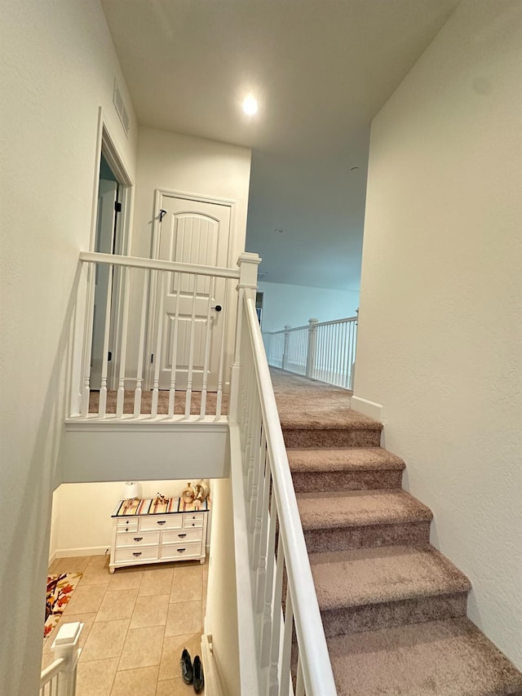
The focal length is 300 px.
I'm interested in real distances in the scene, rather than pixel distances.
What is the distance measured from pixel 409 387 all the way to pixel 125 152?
113 inches

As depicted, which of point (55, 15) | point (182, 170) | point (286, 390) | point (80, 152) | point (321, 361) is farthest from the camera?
point (321, 361)

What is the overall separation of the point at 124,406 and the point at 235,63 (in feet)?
8.37

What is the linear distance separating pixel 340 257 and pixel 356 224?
1.56m

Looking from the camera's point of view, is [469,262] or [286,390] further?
[286,390]

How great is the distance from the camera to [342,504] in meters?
1.65

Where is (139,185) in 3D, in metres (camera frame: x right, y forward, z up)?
(-1.18, 2.96, 1.58)

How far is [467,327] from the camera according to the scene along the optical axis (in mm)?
1524

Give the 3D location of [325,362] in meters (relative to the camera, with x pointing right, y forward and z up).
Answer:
(0.99, 4.64, -0.22)

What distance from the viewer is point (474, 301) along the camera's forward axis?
1.50m

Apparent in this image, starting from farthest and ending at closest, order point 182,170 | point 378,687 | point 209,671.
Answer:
point 182,170 → point 209,671 → point 378,687

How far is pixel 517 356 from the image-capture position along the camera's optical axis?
50.2 inches

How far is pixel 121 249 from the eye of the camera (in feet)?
9.03

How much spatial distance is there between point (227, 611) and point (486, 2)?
3496 millimetres

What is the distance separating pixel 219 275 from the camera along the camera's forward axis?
77.2 inches

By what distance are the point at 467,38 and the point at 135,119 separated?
8.48ft

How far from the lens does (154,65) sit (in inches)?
87.5

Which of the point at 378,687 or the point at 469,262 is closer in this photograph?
the point at 378,687

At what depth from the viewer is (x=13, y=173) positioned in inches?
42.5

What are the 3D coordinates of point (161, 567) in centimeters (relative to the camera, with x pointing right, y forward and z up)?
(-134, 412, -296)

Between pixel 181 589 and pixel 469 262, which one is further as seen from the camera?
pixel 181 589

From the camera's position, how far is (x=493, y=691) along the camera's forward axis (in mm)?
1082

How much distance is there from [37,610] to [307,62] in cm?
360
